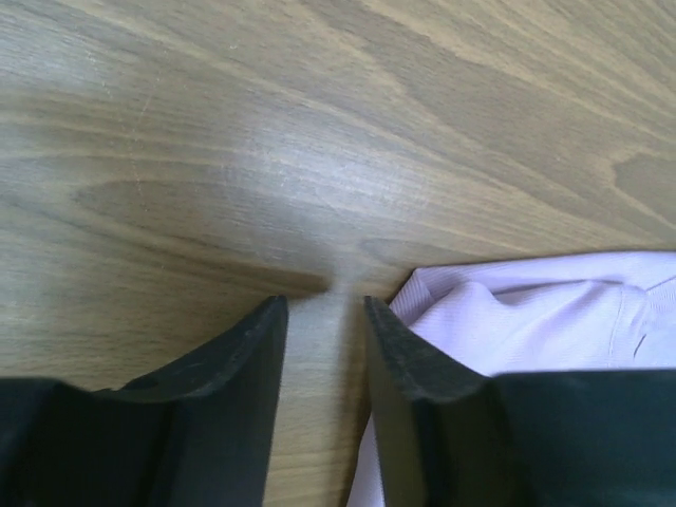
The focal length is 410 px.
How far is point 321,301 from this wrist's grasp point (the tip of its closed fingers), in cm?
1.1

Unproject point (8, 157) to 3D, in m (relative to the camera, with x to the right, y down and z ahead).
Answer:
(-0.087, -0.026, 0.107)

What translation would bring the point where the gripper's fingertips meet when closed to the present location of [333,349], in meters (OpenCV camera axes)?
(0.003, 0.020, 0.019)

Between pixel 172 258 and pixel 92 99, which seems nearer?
pixel 92 99

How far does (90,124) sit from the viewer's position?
0.112 metres

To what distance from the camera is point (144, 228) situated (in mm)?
125

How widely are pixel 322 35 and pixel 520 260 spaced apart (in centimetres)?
14.0

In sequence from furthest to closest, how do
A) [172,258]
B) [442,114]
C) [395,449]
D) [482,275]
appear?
1. [482,275]
2. [442,114]
3. [172,258]
4. [395,449]

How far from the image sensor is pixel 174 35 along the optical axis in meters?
0.115

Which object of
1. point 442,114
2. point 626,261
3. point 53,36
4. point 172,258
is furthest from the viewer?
point 626,261

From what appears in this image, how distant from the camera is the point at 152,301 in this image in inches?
5.20

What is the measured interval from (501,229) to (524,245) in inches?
0.78

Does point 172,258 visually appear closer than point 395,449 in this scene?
No

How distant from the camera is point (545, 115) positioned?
0.612 feet

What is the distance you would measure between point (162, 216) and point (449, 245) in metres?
0.117

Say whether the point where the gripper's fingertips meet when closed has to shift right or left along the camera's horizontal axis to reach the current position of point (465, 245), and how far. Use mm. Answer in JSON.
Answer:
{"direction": "right", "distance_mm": 62}

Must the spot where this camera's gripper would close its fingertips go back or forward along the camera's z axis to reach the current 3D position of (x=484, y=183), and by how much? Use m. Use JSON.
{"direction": "forward", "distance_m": 0.031}

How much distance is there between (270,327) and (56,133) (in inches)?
3.07

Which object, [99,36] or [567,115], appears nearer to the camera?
[99,36]

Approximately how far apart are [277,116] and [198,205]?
0.038 m

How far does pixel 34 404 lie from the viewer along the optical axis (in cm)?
3.3

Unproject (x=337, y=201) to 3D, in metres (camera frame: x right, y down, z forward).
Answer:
(-0.001, -0.021, 0.152)

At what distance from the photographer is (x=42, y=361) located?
0.122 metres

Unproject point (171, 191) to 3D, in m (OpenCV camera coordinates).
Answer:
(-0.052, -0.021, 0.126)

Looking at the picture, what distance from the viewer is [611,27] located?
190mm

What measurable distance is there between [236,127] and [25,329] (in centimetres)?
8.6

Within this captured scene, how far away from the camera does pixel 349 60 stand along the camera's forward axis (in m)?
0.139
